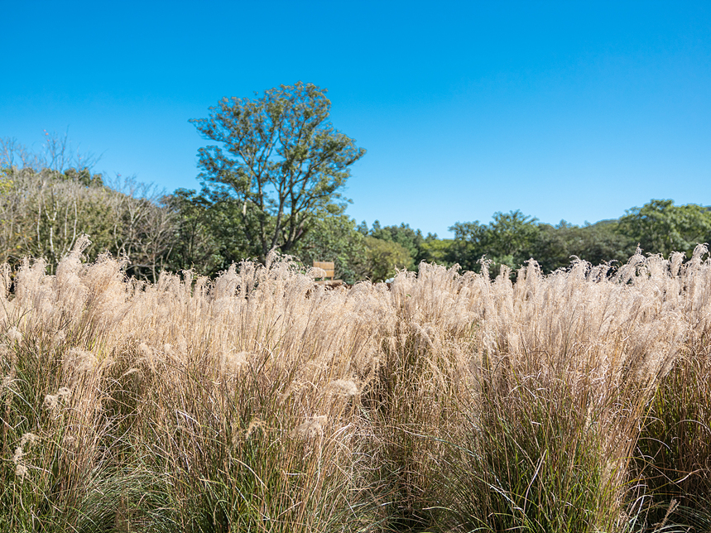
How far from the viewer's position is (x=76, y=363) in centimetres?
185

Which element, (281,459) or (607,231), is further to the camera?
(607,231)

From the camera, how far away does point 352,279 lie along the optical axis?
1856 cm

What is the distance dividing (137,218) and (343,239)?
8144 millimetres

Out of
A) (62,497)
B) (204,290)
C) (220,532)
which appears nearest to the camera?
(220,532)

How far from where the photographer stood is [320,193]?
646 inches

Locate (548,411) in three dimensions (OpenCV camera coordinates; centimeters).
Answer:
(74, 56, 152)

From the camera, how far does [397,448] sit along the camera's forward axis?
2.40 meters

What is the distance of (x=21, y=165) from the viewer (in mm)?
11414

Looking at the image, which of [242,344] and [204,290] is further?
[204,290]

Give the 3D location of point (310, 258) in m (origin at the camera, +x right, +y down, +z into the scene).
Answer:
(-2.00, -0.36, 17.30)

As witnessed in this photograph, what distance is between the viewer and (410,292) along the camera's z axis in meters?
3.42

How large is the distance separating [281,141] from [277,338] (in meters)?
16.0

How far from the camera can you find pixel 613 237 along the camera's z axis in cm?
2844

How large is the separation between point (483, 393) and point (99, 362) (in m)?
2.00

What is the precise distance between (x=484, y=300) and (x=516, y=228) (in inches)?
1233

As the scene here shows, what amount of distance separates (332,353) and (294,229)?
1525cm

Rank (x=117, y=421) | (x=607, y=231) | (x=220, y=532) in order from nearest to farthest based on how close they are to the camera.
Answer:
1. (x=220, y=532)
2. (x=117, y=421)
3. (x=607, y=231)

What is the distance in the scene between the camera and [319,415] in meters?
1.47

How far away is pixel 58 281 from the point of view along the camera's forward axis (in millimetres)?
2092

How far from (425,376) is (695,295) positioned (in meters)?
1.70

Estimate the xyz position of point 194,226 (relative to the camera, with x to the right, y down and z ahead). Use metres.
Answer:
(-6.65, -1.67, 15.96)
